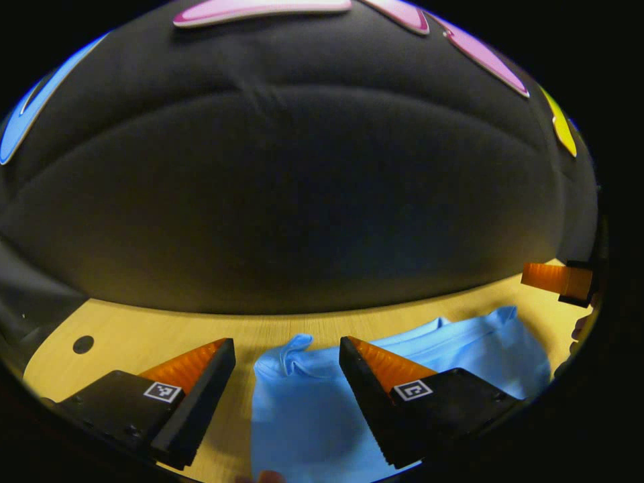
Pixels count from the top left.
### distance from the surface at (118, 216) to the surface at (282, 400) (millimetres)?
around 244 millimetres

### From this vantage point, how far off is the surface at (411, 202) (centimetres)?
around 14.8 centimetres

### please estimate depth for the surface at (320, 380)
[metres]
around 0.167 metres

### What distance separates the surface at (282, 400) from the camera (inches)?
around 5.7 inches

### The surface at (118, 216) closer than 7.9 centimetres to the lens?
no

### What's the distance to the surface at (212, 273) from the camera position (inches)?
around 6.9 inches

